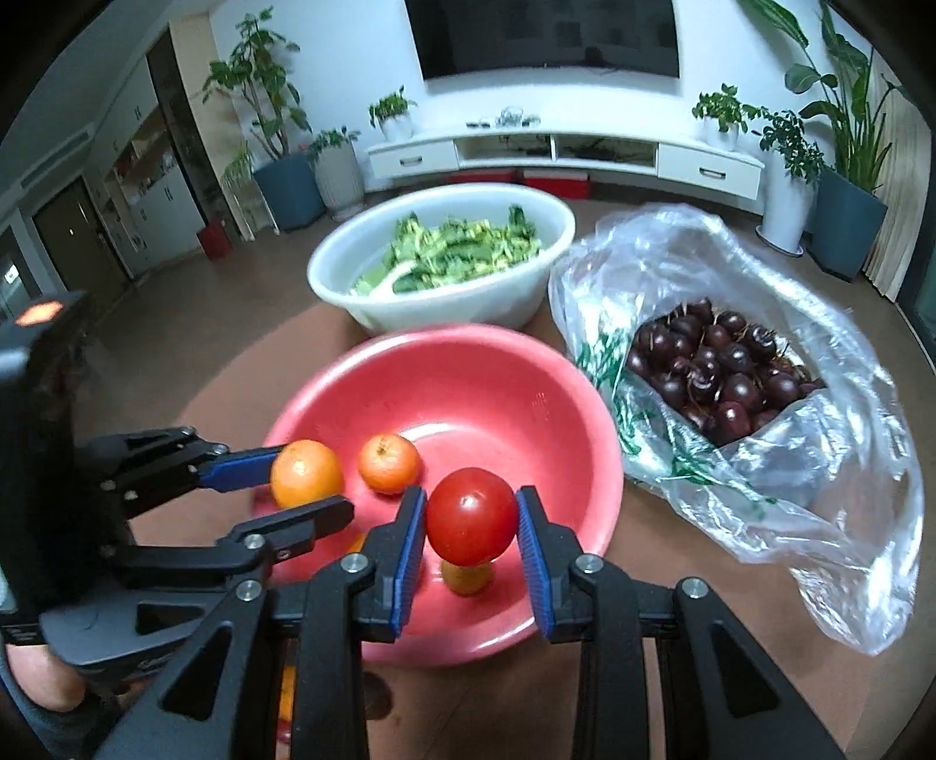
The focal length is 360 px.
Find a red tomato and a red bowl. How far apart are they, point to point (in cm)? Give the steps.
Red tomato: at (471, 516), depth ~ 10.4 cm
Red bowl: at (527, 375), depth ~ 20.8 cm
Difference in the image plane ~ 6.1 cm
Depth difference = 20.8 - 10.4 = 10.4 cm
Straight-line distance = sqrt(difference in the image plane**2 + depth difference**2) = sqrt(6.1**2 + 10.4**2) = 12.1 cm
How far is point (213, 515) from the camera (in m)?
0.229
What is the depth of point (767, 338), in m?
0.198
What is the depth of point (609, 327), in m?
0.189
